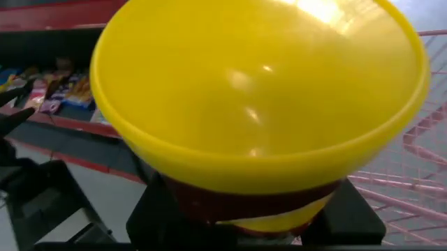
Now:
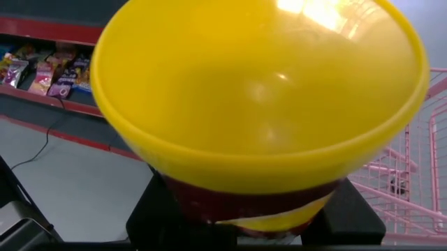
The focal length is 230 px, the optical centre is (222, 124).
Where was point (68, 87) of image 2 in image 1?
[58, 102]
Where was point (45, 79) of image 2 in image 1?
[39, 96]
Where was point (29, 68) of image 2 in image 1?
[28, 87]
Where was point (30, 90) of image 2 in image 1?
[24, 108]
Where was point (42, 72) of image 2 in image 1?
[37, 89]
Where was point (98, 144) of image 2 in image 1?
[97, 166]
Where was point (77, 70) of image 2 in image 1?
[70, 84]
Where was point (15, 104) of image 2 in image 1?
[27, 129]
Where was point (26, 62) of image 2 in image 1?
[26, 81]
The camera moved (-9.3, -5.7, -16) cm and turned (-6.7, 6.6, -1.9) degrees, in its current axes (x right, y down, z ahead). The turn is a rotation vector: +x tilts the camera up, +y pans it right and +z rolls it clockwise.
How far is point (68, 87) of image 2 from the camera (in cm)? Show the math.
In image 1: (58, 102)
Lens distortion: small
With the camera's turn undone = (58, 102) rotated by (6.7, -6.6, 1.9) degrees = (11, 64)
Parallax in x = 11 - 68 = -57 px
Pixels from centre = 11 - 222 = -211 px
Depth = (focal length * move right - pixels from centre * move ahead) / parallax = (230 * (-9.3) - (-211) * (-16)) / (-57) = (-2139 - 3376) / (-57) = -5515 / (-57) = 96.8 cm
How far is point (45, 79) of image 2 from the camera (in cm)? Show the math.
In image 1: (39, 96)
Lens distortion: small
With the camera's turn undone = (39, 96) rotated by (6.7, -6.6, 1.9) degrees = (-13, 56)
Parallax in x = -13 - 45 = -58 px
Pixels from centre = -13 - 222 = -235 px
Depth = (focal length * move right - pixels from centre * move ahead) / parallax = (230 * (-9.3) - (-235) * (-16)) / (-58) = (-2139 - 3760) / (-58) = -5899 / (-58) = 101.7 cm
